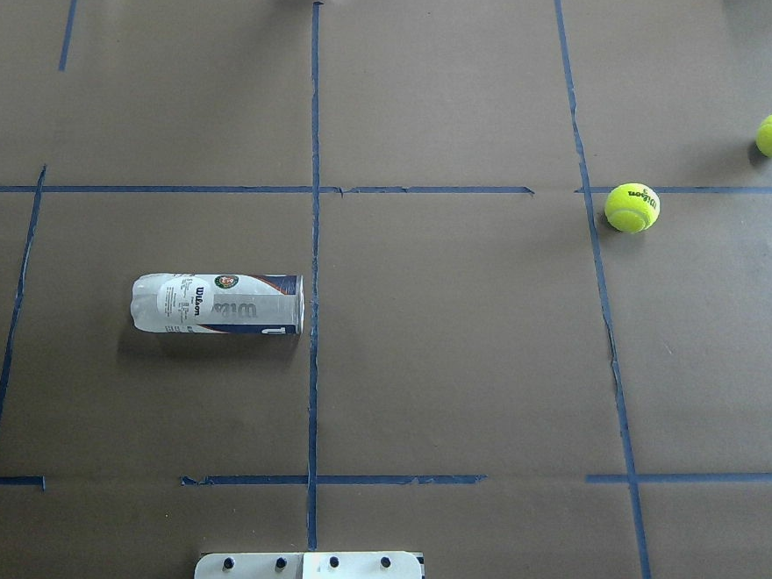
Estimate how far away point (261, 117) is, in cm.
94.0
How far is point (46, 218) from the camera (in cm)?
87.7
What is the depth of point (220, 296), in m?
0.764
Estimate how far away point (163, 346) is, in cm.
81.6
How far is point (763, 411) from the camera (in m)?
0.790
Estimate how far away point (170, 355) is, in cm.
81.0
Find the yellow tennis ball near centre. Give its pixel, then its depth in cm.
(632, 207), 82.4 cm
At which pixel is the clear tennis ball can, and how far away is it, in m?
(161, 302), 0.762 m
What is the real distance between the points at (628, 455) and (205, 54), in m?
0.838
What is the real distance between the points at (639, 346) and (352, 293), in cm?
39.0
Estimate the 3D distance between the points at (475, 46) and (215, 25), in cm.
42.3
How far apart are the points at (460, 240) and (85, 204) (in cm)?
54.1
